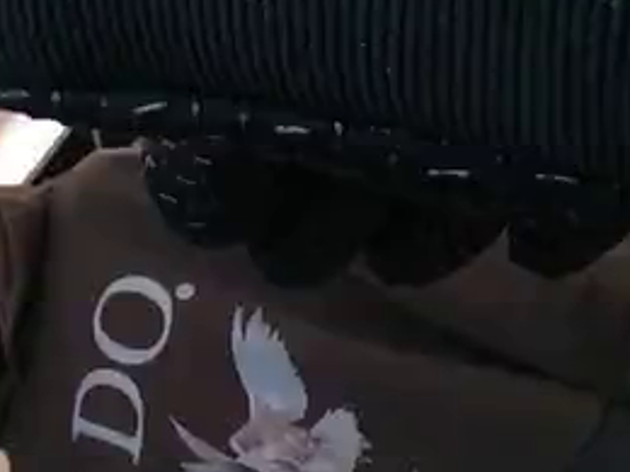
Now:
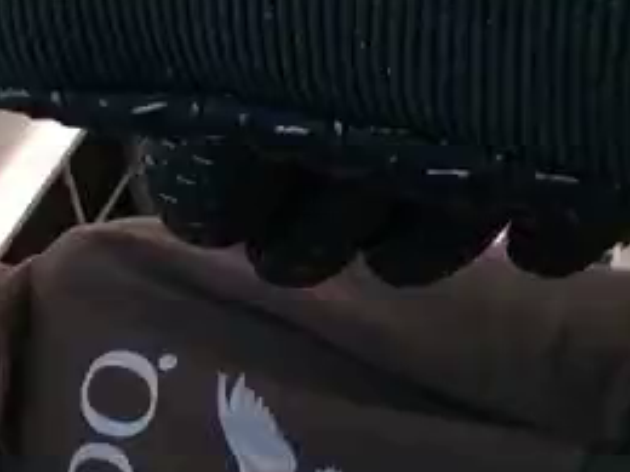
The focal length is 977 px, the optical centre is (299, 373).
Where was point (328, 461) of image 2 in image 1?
[340, 401]
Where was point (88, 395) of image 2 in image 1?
[100, 320]
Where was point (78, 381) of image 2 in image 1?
[92, 305]
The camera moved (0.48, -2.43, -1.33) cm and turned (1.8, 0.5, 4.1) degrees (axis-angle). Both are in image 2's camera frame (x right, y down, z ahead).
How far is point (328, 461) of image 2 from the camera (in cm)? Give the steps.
Match in image 1: (340, 401)
Lens distortion: small
Corrected for the turn = (340, 401) rotated by (-1.8, -0.5, -4.1) degrees = (335, 429)
Parallax in y = 429 - 461 = -32 px
Pixels from centre = 429 - 373 = 56 px
Depth = (focal length * move down - pixels from centre * move ahead) / parallax = (977 * (-2.43) - 56 * (-1.33)) / (-32) = (-2374.11 - (-74.48)) / (-32) = -2299.63 / (-32) = 71.9 cm
